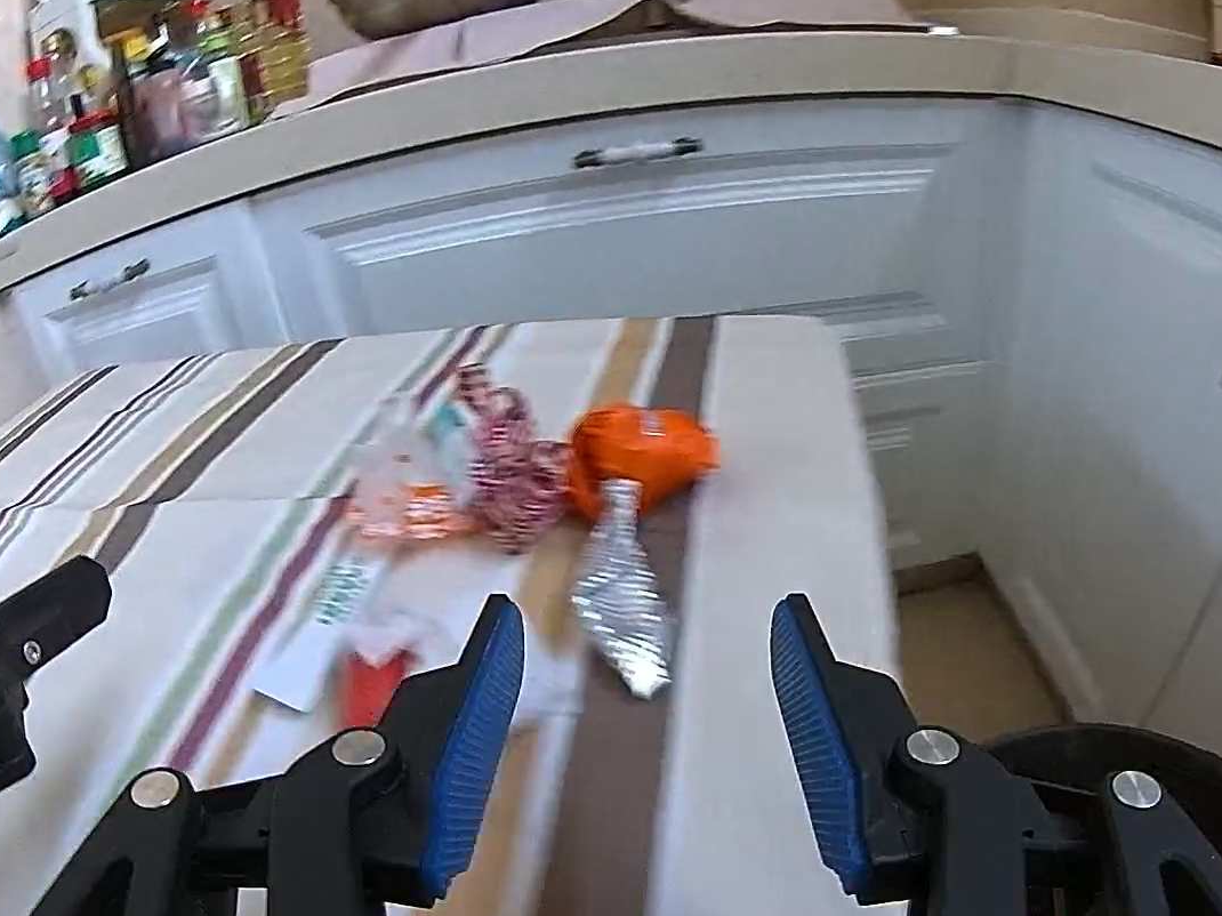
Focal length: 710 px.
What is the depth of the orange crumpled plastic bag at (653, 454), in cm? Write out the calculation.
True span ≈ 6.0 cm
Endpoints: (566, 468), (717, 444)
Span in the image = √((717 - 566)² + (468 - 444)²) = 153 px
Depth = focal length × true span / span in the image = 710 × 6.0 / 153 = 27.8 cm
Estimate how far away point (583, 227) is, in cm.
66.0
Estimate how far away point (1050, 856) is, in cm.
6.2
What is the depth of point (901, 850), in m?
0.065
